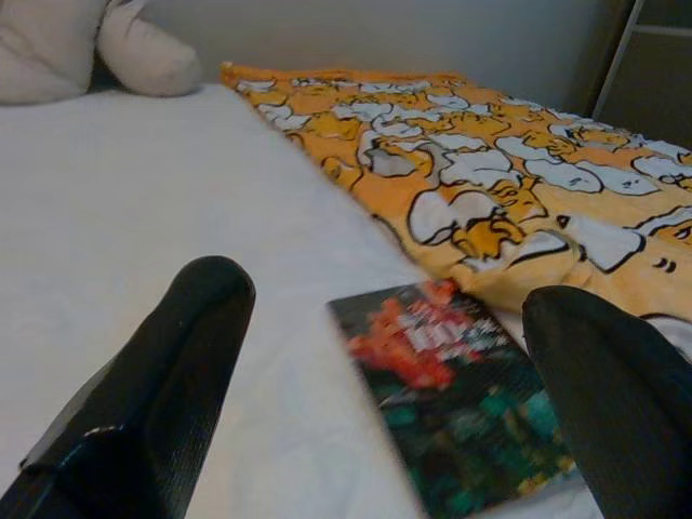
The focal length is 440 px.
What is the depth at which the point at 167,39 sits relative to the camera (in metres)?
0.92

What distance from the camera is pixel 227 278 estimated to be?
0.09m

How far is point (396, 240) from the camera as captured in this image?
0.49m

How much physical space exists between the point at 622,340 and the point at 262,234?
0.44m

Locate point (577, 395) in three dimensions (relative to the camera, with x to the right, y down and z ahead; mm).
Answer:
(43, 25, 83)

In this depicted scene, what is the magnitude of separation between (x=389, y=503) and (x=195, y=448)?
0.663 ft

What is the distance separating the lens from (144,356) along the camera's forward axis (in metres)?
0.07

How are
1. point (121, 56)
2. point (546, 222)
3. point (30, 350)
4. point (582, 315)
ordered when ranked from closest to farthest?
point (582, 315) < point (30, 350) < point (546, 222) < point (121, 56)

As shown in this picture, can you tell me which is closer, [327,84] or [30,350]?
[30,350]

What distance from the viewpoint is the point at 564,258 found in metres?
0.38

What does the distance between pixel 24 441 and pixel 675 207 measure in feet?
2.48

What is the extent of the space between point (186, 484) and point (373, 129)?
81.3 cm

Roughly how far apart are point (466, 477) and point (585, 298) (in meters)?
0.20

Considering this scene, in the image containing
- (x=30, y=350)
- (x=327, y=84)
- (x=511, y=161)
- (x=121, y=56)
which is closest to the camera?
(x=30, y=350)

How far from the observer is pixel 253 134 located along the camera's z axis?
2.542 feet

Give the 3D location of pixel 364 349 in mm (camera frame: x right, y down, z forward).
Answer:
(11, 66, 329)

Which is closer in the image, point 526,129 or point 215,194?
point 215,194

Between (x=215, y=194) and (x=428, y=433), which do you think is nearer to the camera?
(x=428, y=433)

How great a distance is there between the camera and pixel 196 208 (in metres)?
0.53

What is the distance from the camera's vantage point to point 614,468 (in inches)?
2.84

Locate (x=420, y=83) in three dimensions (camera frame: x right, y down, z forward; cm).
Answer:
(19.7, -49.5, 123.0)

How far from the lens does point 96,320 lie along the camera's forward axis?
35.1 centimetres

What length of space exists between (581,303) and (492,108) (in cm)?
106.3
